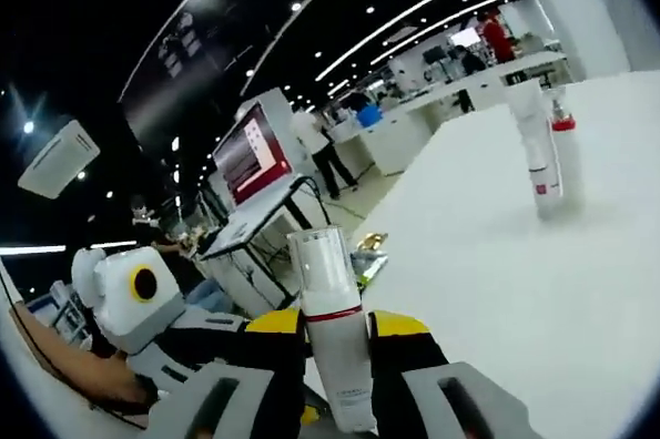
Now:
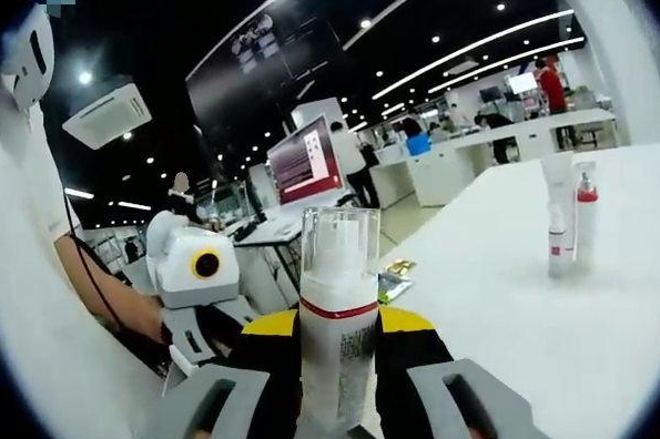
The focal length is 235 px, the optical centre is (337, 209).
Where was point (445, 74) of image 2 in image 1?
[385, 44]
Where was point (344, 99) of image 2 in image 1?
[287, 87]
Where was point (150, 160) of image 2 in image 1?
[109, 194]
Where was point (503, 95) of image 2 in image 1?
[447, 54]
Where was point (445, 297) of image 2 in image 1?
[427, 265]
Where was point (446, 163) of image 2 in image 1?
[400, 128]
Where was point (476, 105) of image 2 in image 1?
[421, 68]
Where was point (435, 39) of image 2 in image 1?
[369, 10]
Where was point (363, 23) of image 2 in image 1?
[293, 7]
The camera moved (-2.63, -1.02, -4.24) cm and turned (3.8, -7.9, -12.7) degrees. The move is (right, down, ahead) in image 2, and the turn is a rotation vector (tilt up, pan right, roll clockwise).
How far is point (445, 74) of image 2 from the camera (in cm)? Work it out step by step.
In image 1: (385, 44)
Lens distortion: too large to triangulate
Depth by eye ≈ 481.1 cm
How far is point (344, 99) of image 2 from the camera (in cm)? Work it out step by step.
In image 1: (287, 87)
Lens distortion: too large to triangulate
Depth by eye ≈ 512.7 cm
